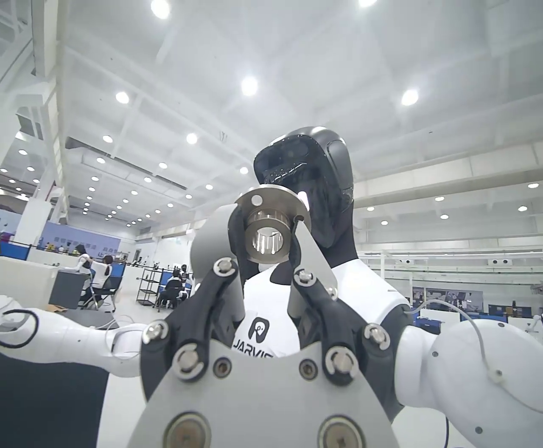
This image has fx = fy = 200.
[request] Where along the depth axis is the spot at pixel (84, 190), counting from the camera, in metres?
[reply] Somewhere near 6.936 metres.
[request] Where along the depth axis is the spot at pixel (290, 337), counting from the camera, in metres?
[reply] Somewhere near 0.243 metres.
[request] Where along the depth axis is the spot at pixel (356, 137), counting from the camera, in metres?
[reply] Somewhere near 4.894 metres.
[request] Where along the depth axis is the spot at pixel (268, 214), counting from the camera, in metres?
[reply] Somewhere near 0.128 metres.
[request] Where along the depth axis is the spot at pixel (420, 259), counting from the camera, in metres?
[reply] Somewhere near 6.820 metres.
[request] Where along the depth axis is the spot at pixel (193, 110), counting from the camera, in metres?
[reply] Somewhere near 4.609 metres.
